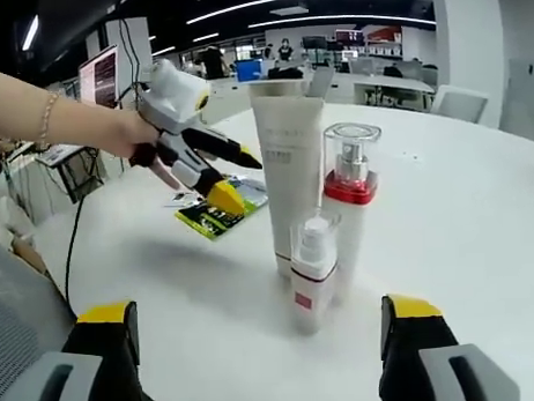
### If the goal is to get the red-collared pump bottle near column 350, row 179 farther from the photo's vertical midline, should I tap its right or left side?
left

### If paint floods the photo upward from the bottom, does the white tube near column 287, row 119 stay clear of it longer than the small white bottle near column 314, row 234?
yes

